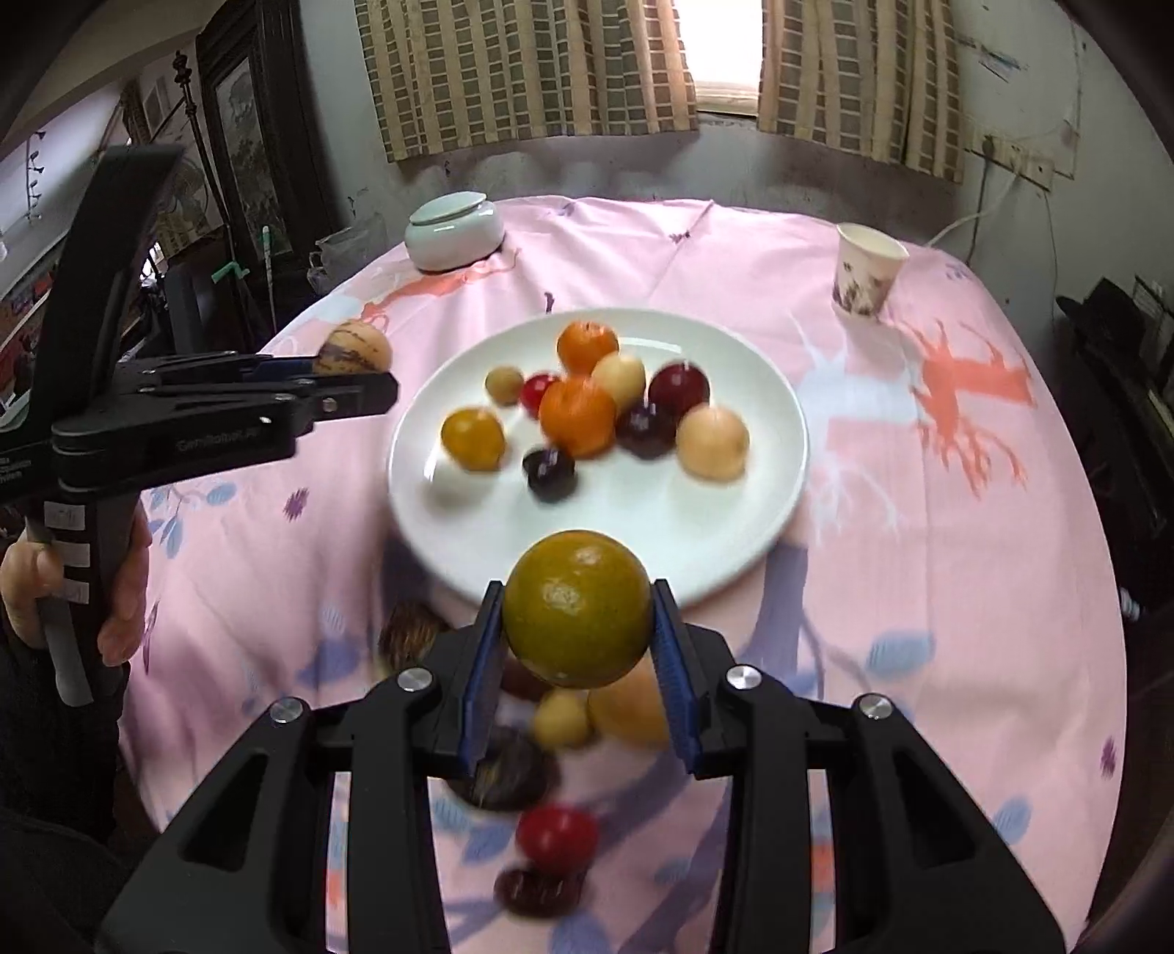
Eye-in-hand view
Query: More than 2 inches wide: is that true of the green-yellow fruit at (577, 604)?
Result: No.
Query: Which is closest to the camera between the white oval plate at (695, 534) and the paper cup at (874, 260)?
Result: The white oval plate.
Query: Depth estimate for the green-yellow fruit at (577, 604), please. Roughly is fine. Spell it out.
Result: Four inches.
